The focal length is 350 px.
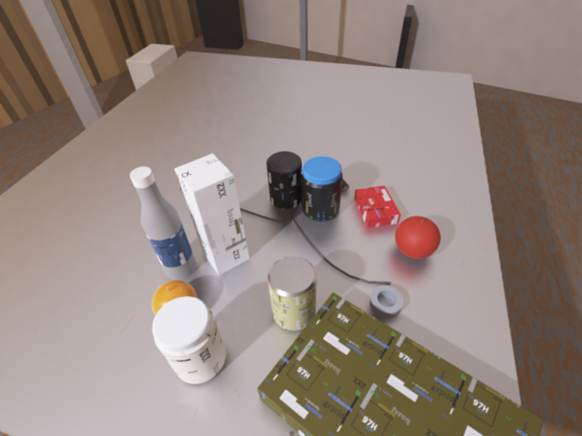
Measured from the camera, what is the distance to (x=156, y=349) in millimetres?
562

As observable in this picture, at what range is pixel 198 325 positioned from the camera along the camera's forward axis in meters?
0.456

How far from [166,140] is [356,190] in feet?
1.870

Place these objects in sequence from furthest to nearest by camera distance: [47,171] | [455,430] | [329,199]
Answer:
1. [47,171]
2. [329,199]
3. [455,430]

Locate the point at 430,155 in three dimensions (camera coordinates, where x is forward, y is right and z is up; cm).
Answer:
(90.5, 36.1, 16.3)

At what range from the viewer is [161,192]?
837 millimetres

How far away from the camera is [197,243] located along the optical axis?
71.9 cm

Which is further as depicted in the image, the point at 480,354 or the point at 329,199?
the point at 329,199

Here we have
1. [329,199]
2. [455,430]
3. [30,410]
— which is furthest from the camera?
[329,199]

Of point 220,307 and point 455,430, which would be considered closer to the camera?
point 455,430

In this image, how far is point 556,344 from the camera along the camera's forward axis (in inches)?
46.78

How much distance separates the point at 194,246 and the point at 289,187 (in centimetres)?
23.0

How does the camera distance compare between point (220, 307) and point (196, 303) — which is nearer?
point (196, 303)

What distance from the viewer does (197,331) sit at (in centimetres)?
45.0

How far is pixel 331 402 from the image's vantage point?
0.453m

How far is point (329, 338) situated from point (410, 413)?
13.8 centimetres

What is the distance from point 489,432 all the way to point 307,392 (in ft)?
0.735

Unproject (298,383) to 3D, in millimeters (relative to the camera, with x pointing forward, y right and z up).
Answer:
(471, 10, -223)

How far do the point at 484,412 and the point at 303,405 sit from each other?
228mm

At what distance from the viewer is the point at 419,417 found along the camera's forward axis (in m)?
0.438

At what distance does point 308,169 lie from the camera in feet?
2.260

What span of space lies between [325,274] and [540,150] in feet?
6.326

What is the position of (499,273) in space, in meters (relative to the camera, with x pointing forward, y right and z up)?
(0.642, 0.383, -0.102)
